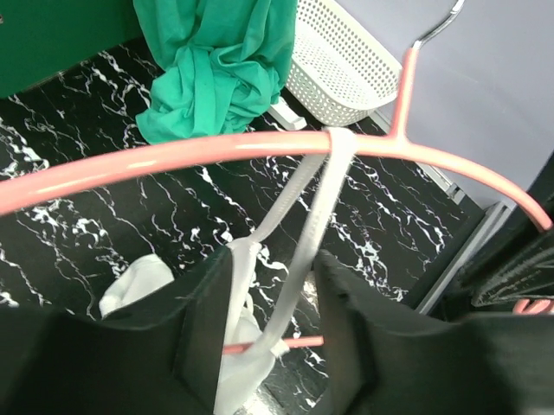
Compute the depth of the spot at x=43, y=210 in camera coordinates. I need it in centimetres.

About 45.3 cm

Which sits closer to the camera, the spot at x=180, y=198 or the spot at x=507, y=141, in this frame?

The spot at x=180, y=198

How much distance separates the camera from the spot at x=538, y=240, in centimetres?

About 17.9 cm

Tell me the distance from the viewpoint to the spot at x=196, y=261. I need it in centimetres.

About 48.2 cm

